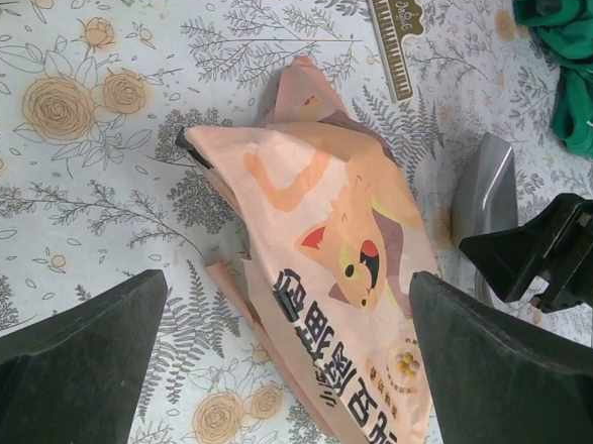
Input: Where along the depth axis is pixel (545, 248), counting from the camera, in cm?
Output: 33.2 centimeters
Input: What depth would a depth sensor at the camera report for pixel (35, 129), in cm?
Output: 25.5 centimeters
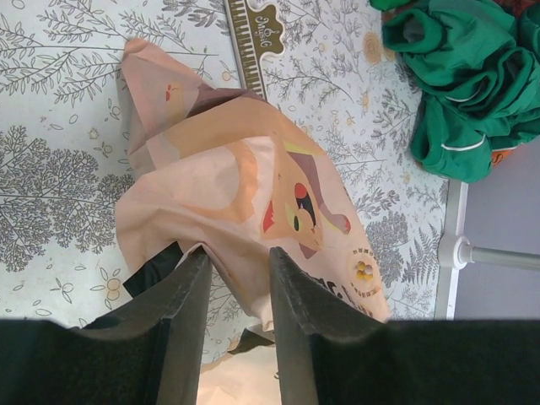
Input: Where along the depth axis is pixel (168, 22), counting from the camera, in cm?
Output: 27.7 centimeters
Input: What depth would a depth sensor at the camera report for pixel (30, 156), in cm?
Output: 22.0 centimeters
